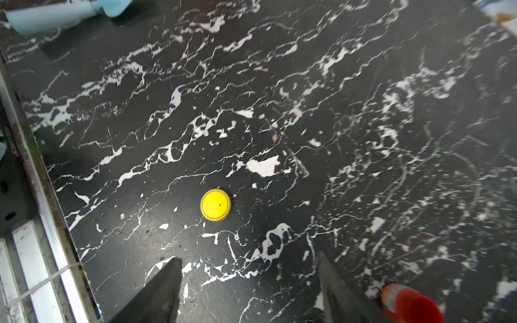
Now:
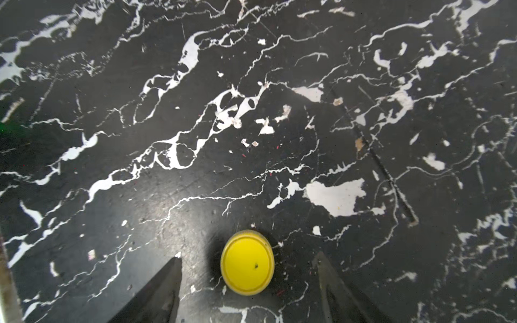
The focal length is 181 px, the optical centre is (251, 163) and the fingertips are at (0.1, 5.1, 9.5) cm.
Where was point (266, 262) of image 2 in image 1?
[225, 202]
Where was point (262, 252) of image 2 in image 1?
[223, 198]
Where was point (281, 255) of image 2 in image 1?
[235, 201]
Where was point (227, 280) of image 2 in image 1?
[204, 214]
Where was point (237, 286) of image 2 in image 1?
[210, 217]
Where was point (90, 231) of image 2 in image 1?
[121, 203]
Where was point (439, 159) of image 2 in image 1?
[317, 141]
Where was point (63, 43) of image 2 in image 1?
[97, 98]
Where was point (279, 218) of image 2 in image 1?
[232, 181]
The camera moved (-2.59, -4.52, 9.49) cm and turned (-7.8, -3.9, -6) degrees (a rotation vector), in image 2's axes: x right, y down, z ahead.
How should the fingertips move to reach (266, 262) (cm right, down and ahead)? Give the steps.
Match in image 1: (225, 202)
Lens distortion: small
Without the rotation = (225, 202) rotated by (7.8, 3.9, 6) degrees = (235, 174)
Disparity in y = 174 − 262 = -88 px
Pixels from centre = 174 − 163 = 11 px
Depth = (focal length × move down − pixels from centre × move ahead) / disparity = (181 × (-4.52) − 11 × 9.49) / (-88) = (-818.12 − 104.39) / (-88) = -922.51 / (-88) = 10.5 cm
Right of the camera ≈ 0.9 cm
Down from the camera ≈ 5.4 cm
Offset = (right, down, depth) − fingertips = (0.9, 5.4, 10.5) − (0.1, 5.1, 9.5) = (0.8, 0.3, 1.0) cm
Between the fingers? maybe
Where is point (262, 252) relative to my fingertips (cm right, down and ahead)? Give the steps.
Match in image 1: (223, 198)
Lens distortion: small
Without the rotation = (223, 198) rotated by (7.8, 3.9, 6) degrees = (234, 170)
Disparity in y = 170 − 252 = -82 px
Pixels from centre = 170 − 163 = 7 px
Depth = (focal length × move down − pixels from centre × move ahead) / disparity = (181 × (-4.52) − 7 × 9.49) / (-82) = (-818.12 − 66.43) / (-82) = -884.55 / (-82) = 10.8 cm
Right of the camera ≈ 0.7 cm
Down from the camera ≈ 5.0 cm
Offset = (right, down, depth) − fingertips = (0.7, 5.0, 10.8) − (0.1, 5.1, 9.5) = (0.6, -0.1, 1.3) cm
Between the fingers? maybe
